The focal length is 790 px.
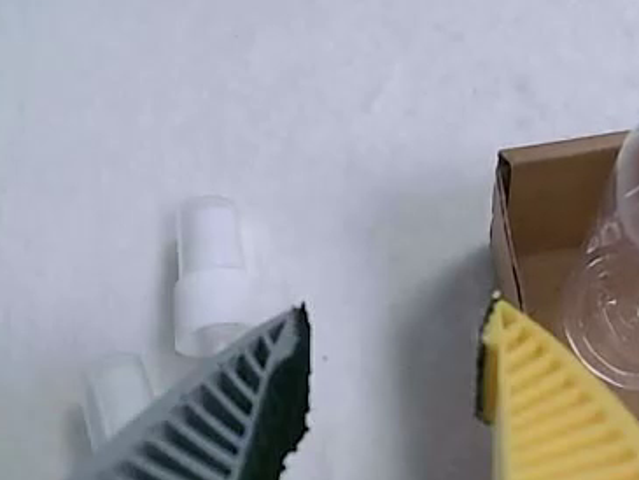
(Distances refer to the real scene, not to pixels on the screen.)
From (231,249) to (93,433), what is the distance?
0.062m

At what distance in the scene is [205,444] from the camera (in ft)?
0.331

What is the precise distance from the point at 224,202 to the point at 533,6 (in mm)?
128

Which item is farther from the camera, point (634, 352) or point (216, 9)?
point (216, 9)

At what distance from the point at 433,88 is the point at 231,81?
0.224ft

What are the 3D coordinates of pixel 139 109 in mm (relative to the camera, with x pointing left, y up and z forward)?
(61, 44, 269)

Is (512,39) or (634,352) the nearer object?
(634,352)

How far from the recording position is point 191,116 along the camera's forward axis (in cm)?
26.6

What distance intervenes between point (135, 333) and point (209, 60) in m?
0.098

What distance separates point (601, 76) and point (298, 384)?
0.181 meters

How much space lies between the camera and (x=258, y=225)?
0.248 m

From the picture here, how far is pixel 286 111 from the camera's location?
0.263 m

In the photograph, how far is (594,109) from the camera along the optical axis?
25.4 centimetres

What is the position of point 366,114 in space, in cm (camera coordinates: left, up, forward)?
(-1.6, 4.1, 26.0)

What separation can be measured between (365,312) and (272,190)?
5.0 cm

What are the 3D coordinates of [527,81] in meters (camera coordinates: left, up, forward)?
(-0.069, 0.053, 0.260)

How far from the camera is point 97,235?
0.825ft

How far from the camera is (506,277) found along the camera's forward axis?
0.201 metres

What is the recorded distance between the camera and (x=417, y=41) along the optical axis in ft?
0.886

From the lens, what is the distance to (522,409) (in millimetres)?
111
